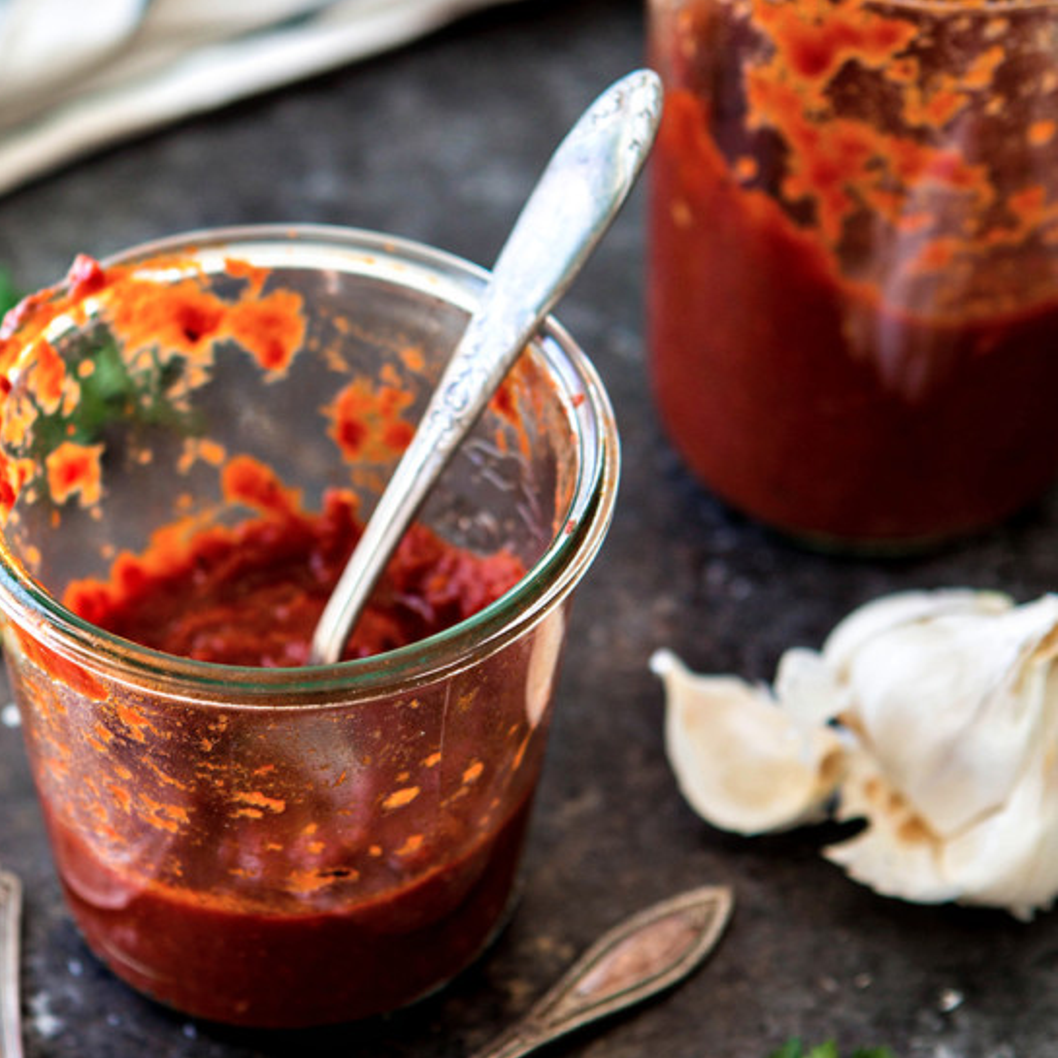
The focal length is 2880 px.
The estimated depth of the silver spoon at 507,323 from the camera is 306 mm.
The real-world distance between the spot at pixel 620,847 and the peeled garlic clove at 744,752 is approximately 19 mm.
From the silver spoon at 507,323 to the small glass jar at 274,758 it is 53 mm.
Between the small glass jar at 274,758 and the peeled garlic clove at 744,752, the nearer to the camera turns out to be the small glass jar.
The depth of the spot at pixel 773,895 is 347 mm.
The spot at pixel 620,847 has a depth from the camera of 353 mm.
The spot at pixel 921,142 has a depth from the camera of 340 mm.
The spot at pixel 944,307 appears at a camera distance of 354 mm.
